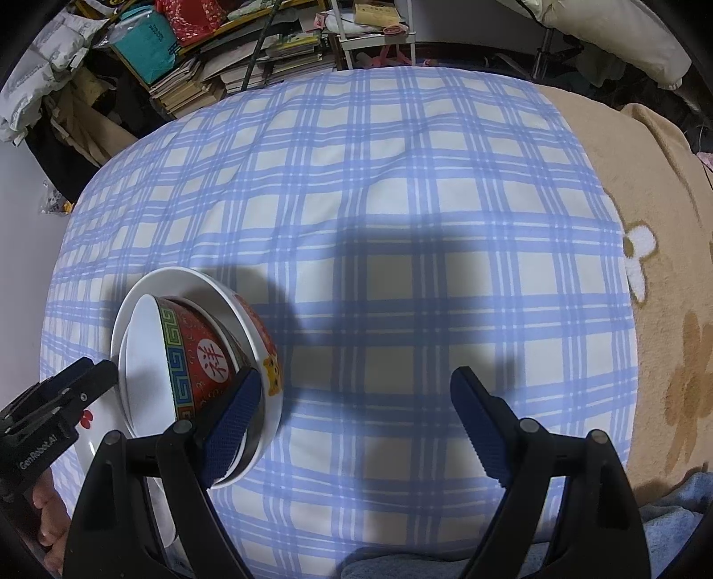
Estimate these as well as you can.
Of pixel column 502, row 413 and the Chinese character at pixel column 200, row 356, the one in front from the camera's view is pixel column 502, row 413.
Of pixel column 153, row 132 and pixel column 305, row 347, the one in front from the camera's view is pixel column 305, row 347.
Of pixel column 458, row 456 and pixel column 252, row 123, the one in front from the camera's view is pixel column 458, row 456.
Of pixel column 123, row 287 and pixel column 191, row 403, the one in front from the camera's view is pixel column 191, row 403.
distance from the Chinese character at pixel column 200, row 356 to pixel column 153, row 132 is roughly 44cm
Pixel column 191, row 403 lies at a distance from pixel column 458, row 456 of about 15cm.
